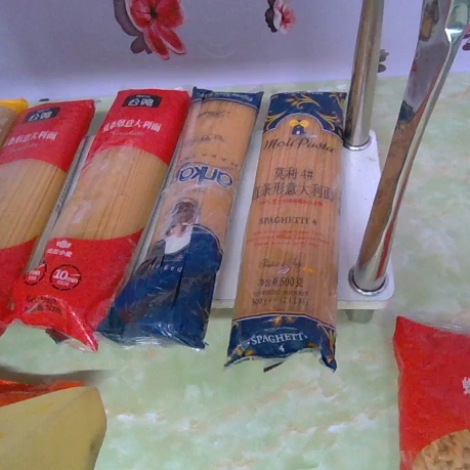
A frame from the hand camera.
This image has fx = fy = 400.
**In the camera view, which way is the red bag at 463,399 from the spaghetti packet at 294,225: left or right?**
Right.

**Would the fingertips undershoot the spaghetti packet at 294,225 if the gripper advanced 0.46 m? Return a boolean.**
False

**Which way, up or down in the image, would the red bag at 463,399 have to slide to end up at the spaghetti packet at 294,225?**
Up.

